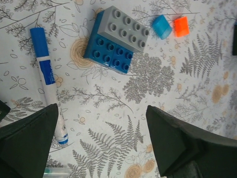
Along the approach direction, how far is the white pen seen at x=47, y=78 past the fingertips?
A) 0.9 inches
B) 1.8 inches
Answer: B
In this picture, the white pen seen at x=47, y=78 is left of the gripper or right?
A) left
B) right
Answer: A
